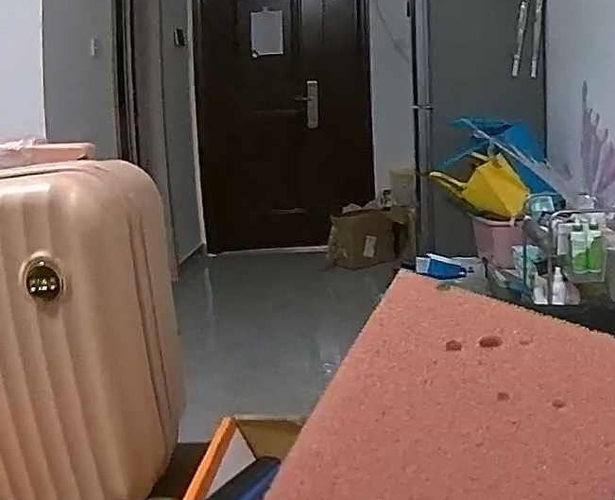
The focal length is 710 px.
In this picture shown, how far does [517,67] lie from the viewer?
9.435 ft

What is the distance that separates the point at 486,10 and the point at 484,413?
9.763 ft

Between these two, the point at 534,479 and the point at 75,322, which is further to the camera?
the point at 75,322

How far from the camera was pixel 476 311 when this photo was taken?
6.78 inches

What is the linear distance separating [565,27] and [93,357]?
2.57m

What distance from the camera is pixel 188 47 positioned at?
4.66m

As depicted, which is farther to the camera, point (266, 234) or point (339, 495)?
point (266, 234)

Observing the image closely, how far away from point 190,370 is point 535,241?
1.52 m

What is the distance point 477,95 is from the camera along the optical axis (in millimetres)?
2918

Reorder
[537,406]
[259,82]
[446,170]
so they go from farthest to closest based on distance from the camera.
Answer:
1. [259,82]
2. [446,170]
3. [537,406]

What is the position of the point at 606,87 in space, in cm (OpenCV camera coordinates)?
(94.3, -54.1, 210.0)

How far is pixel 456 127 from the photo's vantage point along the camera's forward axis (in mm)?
2811

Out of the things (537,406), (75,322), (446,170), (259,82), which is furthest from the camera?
(259,82)

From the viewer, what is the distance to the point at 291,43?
467.3cm

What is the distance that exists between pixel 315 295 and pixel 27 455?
11.230ft

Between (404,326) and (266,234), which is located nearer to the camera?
(404,326)

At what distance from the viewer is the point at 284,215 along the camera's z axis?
4934mm

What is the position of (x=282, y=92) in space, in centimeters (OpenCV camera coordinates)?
(-18.9, -106.7, 474.6)

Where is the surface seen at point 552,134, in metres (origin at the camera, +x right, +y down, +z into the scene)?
(0.999, -0.490, 2.784)

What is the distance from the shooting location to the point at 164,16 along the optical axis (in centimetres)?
413.1

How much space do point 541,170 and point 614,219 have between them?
454mm

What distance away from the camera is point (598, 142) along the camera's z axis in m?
2.19

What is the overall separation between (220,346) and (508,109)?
164.7cm
